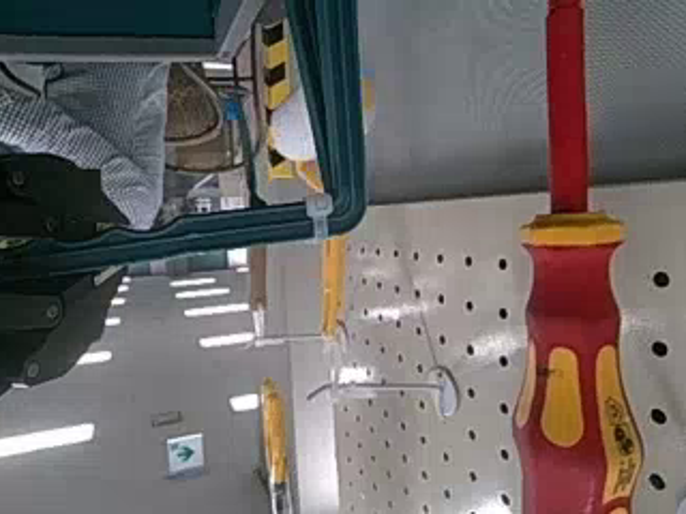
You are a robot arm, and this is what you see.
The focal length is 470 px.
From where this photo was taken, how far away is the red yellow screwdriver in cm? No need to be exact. 12 cm.
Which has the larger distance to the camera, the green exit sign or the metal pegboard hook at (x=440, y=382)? The green exit sign.
